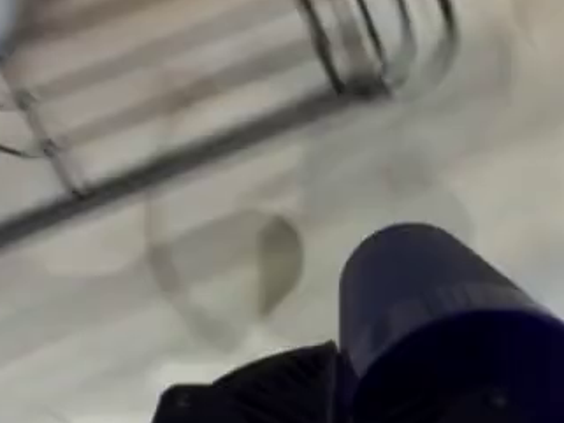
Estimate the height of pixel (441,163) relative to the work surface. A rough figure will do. 0 cm
